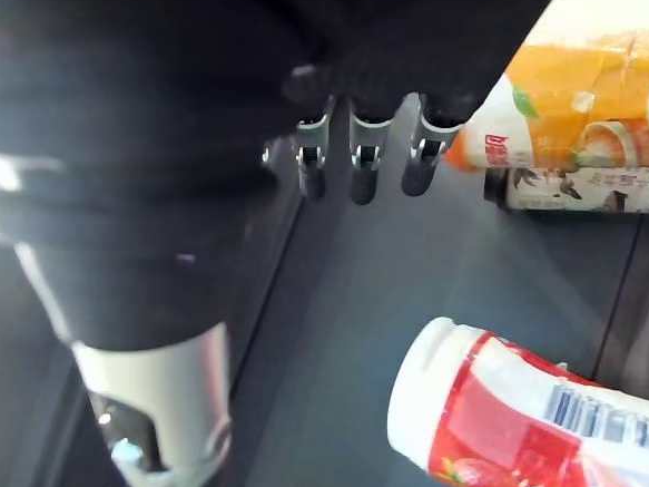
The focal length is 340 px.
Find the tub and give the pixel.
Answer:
(518, 424)

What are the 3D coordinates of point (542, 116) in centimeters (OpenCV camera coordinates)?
(11.0, -6.4, 18.1)

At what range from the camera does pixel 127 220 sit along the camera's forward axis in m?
0.051

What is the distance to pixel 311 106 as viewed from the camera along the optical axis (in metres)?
0.066

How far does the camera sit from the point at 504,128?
0.193 metres

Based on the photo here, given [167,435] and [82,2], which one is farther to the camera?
[167,435]

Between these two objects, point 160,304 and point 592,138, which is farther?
point 592,138

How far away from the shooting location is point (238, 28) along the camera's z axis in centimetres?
4.6

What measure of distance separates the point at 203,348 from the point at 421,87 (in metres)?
0.077

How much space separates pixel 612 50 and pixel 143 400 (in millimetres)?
227

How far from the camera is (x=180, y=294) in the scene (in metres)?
0.063

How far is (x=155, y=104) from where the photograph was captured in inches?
1.78

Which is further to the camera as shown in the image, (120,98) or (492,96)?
(492,96)

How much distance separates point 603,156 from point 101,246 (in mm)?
223

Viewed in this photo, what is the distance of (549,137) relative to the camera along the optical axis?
0.186 metres

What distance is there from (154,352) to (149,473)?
0.034 m

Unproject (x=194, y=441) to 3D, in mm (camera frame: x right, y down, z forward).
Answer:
(-31, 48, 77)

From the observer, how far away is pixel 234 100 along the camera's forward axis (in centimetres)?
5.1
